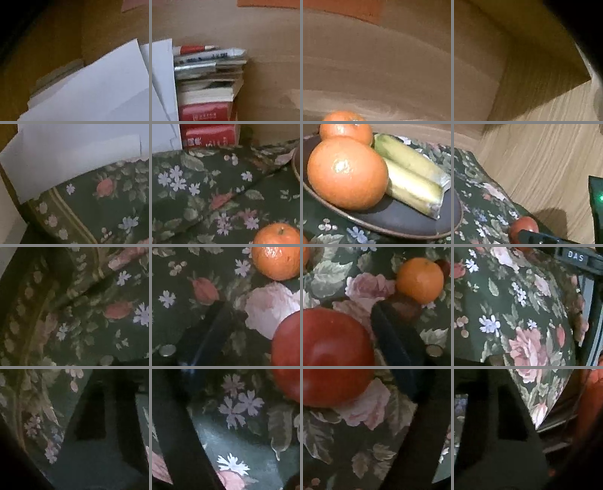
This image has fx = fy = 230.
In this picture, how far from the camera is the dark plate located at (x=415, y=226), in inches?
7.5 in
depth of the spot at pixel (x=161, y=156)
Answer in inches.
7.0 in
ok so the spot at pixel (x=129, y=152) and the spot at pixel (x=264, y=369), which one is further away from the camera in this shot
the spot at pixel (x=129, y=152)
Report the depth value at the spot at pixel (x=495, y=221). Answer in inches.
9.6 in
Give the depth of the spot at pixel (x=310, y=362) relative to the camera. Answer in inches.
3.1 in
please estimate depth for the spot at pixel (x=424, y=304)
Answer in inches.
5.4 in
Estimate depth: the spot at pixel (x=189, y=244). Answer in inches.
6.4 in
